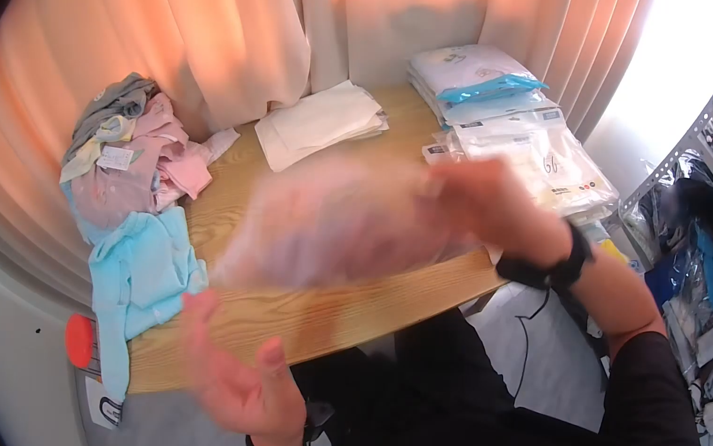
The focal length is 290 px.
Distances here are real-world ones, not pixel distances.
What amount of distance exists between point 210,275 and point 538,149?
0.714m

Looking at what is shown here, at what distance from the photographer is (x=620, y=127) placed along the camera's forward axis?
98.9 centimetres

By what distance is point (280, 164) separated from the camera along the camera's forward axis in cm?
59.5

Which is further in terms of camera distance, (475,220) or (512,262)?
(512,262)

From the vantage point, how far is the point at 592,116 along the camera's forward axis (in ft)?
2.635

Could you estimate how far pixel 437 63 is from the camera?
2.043ft

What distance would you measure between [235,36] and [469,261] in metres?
0.613

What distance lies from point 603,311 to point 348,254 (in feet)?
0.872

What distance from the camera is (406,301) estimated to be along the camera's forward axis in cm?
43.5

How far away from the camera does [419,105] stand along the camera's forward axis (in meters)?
0.688

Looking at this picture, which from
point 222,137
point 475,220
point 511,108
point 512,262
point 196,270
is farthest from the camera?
point 222,137

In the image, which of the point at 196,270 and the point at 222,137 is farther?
the point at 222,137

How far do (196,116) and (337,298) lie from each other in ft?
1.901

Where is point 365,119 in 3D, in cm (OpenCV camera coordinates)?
(1.6, -22.4, 60.3)

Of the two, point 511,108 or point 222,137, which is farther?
point 222,137

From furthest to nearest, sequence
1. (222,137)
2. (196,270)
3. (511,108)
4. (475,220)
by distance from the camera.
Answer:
1. (222,137)
2. (511,108)
3. (196,270)
4. (475,220)

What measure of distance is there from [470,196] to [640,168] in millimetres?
1878

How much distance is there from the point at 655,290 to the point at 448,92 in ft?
2.807

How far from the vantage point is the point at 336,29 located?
54.7 cm

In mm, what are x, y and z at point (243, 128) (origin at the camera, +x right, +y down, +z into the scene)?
(-306, -248, 698)

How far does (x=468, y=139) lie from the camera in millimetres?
533

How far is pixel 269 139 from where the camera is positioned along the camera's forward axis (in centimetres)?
62.6

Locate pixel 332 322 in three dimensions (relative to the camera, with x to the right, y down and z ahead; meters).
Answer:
(-0.039, 0.154, 0.431)
